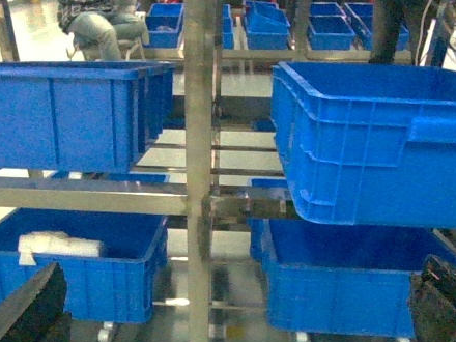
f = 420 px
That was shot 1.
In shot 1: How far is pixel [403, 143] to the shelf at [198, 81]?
The straight-line distance between pixel [403, 143] and the shelf at [198, 81] is 11 inches.
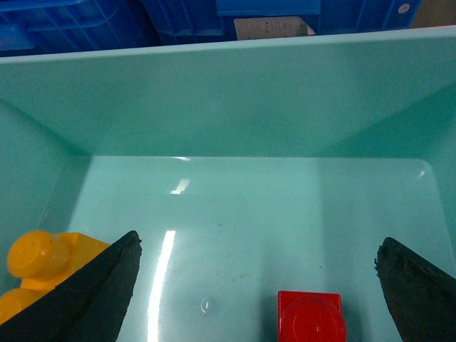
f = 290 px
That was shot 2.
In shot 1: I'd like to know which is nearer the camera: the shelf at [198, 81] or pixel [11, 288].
From the camera's viewpoint, the closer of the shelf at [198, 81] and pixel [11, 288] is the shelf at [198, 81].
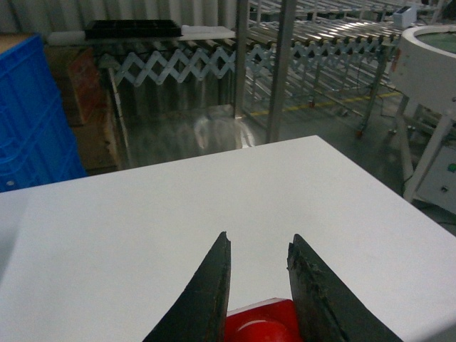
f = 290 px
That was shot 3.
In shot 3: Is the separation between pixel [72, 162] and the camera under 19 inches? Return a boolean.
False
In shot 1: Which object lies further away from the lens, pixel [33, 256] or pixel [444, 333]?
Between pixel [33, 256] and pixel [444, 333], the greater distance from the camera belongs to pixel [33, 256].
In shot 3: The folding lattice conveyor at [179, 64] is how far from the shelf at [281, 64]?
As the crow flies, the shelf at [281, 64] to the folding lattice conveyor at [179, 64] is 25 inches.
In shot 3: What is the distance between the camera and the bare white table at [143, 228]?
The z-distance from the camera to the bare white table at [143, 228] is 19 inches.
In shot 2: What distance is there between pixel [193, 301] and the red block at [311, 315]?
A straight line from pixel [193, 301] to the red block at [311, 315] would be 4 inches long.
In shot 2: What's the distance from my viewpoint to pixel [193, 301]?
Pixel [193, 301] lies at roughly 7 inches from the camera.
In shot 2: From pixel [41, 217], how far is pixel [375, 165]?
The straight-line distance between pixel [41, 217] and pixel [375, 165] is 10 inches.
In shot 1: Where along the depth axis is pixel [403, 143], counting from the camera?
Pixel [403, 143] lies at roughly 19 inches from the camera.
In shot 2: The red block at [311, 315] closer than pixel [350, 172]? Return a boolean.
True
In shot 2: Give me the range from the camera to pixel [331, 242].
Pixel [331, 242] sits 7 inches from the camera.
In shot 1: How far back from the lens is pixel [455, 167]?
The z-distance from the camera to pixel [455, 167] is 20 inches.
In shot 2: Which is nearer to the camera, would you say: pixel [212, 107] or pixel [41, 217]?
Of pixel [41, 217] and pixel [212, 107], the one nearer the lens is pixel [212, 107].
